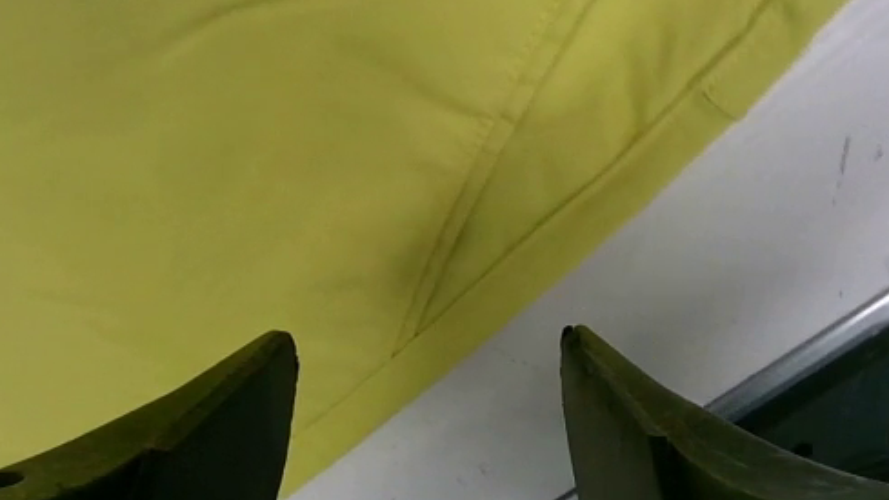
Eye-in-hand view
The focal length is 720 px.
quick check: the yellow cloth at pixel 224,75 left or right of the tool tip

left

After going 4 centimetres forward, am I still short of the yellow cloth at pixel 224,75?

yes

